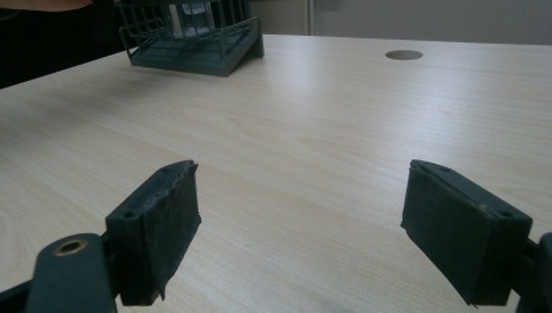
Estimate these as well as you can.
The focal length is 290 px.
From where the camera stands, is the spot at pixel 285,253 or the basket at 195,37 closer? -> the spot at pixel 285,253
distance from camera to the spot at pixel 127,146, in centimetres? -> approx. 26.9 cm
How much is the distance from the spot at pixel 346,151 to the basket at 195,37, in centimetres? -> approx. 33.5 cm
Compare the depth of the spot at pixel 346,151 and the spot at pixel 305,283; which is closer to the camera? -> the spot at pixel 305,283
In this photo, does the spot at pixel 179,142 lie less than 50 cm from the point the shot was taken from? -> yes
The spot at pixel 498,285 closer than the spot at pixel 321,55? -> yes
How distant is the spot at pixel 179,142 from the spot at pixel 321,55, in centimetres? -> approx. 28.3 cm
